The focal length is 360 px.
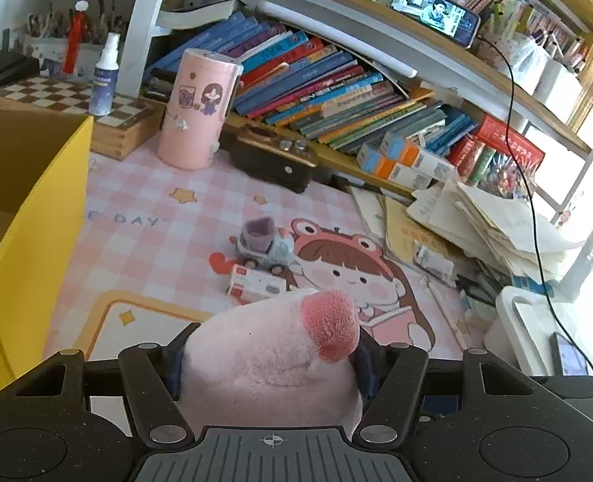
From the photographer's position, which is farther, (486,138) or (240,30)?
(486,138)

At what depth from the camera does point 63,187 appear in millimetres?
218

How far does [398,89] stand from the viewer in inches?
24.98

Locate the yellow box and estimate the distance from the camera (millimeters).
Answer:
(33, 219), 162 millimeters

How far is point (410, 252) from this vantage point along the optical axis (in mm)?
532

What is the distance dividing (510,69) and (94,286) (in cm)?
67.6

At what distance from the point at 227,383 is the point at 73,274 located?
0.244 m

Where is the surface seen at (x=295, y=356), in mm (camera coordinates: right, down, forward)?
(0, 34, 101)

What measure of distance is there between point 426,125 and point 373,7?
0.878 feet

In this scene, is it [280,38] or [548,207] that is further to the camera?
[548,207]

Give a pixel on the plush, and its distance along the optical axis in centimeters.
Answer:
(273,353), 10.1 centimeters

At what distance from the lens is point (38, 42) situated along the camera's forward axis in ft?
1.801

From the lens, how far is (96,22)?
599 millimetres

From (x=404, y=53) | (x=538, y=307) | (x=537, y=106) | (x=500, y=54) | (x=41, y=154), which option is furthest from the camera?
(x=404, y=53)

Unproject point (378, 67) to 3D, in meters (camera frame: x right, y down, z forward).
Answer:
(0.155, -0.320, 0.600)

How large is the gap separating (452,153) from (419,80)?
6.53 inches

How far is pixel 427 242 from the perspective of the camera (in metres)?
0.575

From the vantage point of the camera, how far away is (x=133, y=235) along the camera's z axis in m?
0.340

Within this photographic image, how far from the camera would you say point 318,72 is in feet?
1.984
